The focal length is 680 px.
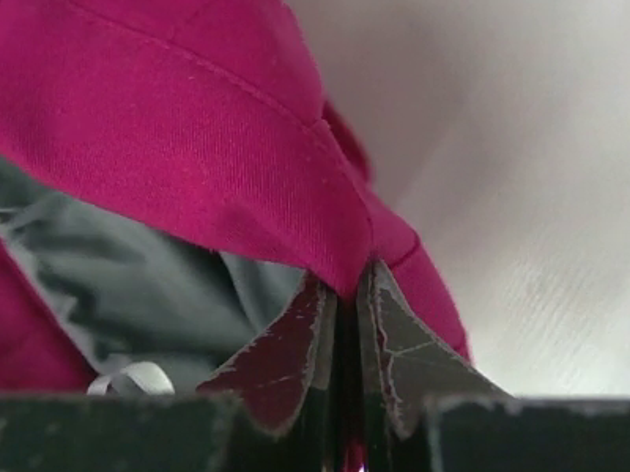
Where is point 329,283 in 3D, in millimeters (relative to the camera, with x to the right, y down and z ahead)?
(3, 8, 124)

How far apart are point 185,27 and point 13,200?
125 millimetres

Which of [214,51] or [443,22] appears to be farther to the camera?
[443,22]

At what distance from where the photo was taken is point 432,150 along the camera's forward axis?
0.370 m

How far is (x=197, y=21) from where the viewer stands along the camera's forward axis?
150 mm

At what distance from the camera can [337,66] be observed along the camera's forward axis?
38.1cm

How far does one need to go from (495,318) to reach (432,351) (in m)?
0.287

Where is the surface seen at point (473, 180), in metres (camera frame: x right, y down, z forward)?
(0.087, -0.031, 0.366)

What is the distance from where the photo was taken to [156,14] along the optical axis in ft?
0.499

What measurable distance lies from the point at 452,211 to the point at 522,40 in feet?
0.329

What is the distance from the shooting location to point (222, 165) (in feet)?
0.450

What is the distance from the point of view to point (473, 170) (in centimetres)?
36.6

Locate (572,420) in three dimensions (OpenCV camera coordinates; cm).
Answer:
(1.3, 0.9, 3.3)

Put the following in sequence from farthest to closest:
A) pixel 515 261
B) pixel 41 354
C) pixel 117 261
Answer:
1. pixel 515 261
2. pixel 41 354
3. pixel 117 261

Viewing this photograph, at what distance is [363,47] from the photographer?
37.7 cm

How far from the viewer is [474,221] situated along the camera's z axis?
366mm

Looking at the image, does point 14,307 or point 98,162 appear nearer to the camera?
point 98,162

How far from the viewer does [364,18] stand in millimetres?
376

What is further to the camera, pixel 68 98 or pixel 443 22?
pixel 443 22

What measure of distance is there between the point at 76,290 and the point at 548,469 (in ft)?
0.758

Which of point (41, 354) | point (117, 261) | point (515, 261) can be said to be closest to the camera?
point (117, 261)

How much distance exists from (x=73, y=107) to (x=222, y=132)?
0.123ft

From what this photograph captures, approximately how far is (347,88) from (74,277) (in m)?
0.197
